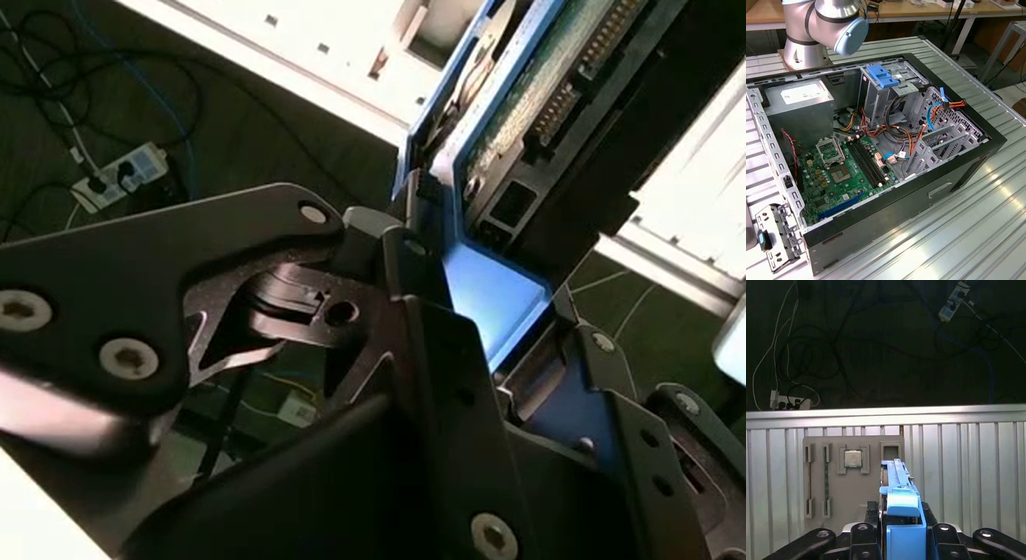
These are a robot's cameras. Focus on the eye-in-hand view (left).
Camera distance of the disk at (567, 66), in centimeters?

About 11.7 cm

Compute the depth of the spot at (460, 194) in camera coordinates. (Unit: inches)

About 5.8 in

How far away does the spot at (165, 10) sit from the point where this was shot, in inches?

About 17.4 in

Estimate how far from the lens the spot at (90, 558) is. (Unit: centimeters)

About 6.5 cm

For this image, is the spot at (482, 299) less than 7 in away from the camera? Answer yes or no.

Yes

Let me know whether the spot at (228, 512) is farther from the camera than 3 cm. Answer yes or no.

Yes

